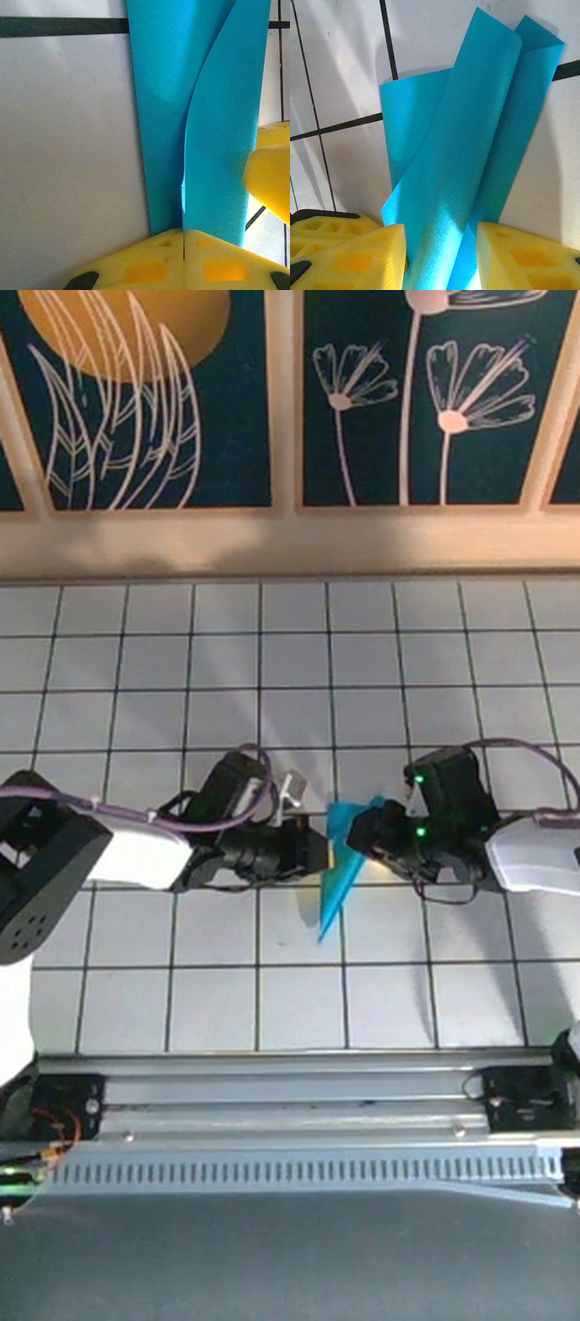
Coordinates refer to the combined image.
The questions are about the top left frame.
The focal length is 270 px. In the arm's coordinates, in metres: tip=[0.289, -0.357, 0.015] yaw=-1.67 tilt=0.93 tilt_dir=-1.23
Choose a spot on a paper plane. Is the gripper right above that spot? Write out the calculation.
Paper plane: pixel (200, 115)
Where the gripper would land: (168, 237)
Offset right in the picture ≈ 0.009 m
Offset up in the picture ≈ 0.043 m
Picture right, in the arm's axes = (cos(yaw), sin(yaw)) = (cos(-1.67), sin(-1.67)) = (-0.099, -0.995)
Picture up, in the arm's axes = (-sin(yaw), cos(yaw)) = (0.995, -0.099)
Move = offset right · picture right + offset up · picture up = 0.009 · (-0.099, -0.995) + 0.043 · (0.995, -0.099) = (0.042, -0.013) m
New position = tip + move = (0.289, -0.357) + (0.042, -0.013) = (0.331, -0.370) m
Length of the move = √(0.042² + (-0.013)²) = 0.044 m
Lined up (within 0.02 m)? 0.044 ≥ 0.02, so no
